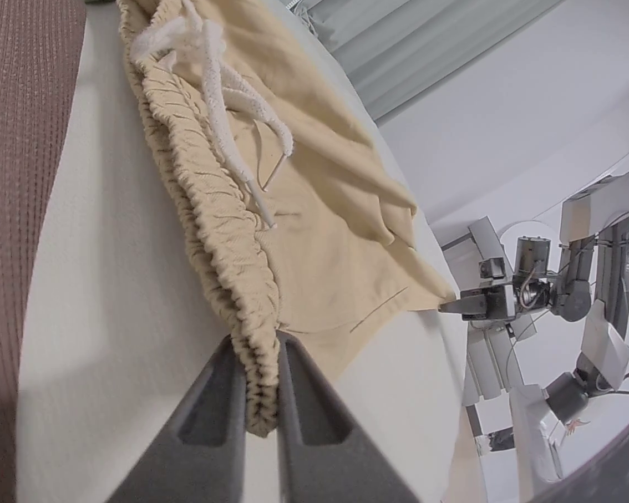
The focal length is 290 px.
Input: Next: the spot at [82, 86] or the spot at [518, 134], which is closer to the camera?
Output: Going with the spot at [82, 86].
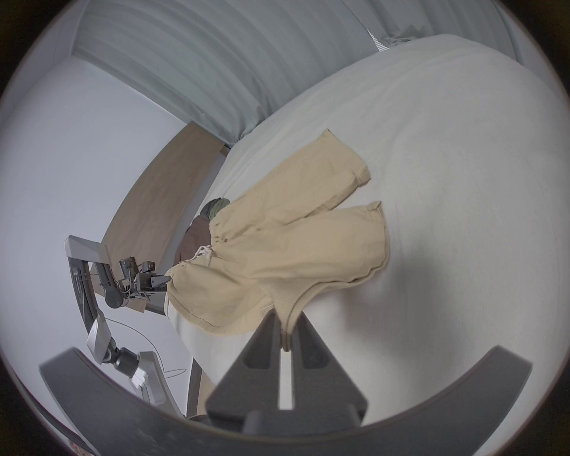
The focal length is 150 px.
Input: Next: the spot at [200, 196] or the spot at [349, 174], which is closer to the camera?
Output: Going with the spot at [349, 174].
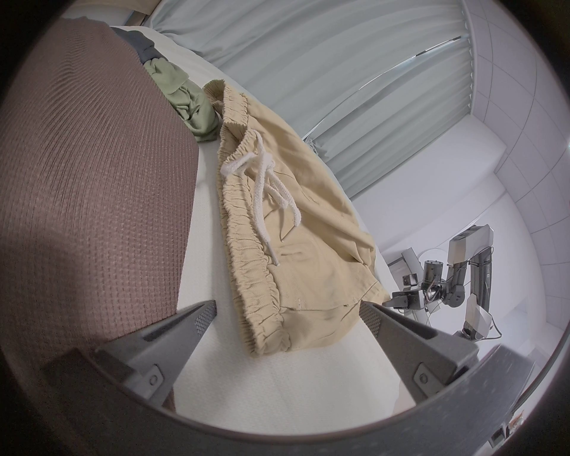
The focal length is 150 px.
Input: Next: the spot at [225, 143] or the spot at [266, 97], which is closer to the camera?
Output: Going with the spot at [225, 143].
